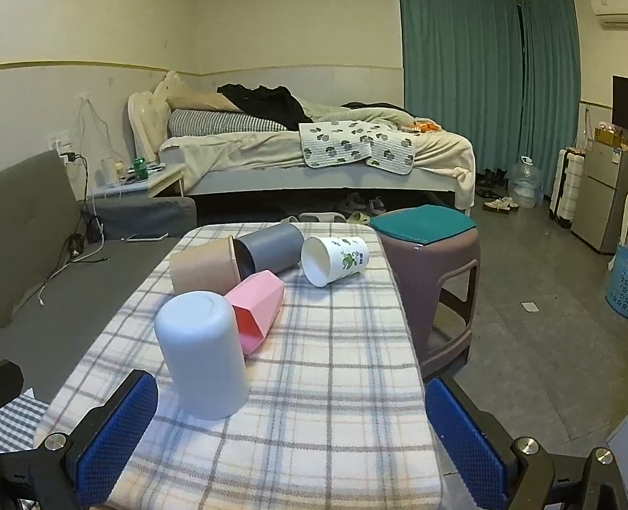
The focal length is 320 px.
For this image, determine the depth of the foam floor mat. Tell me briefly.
I can't spot any foam floor mat.
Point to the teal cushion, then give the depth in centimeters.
<426, 224>, 80 centimetres
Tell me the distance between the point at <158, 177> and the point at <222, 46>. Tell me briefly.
That's roughly 227 centimetres.
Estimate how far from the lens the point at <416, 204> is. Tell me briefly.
It's about 226 centimetres away.
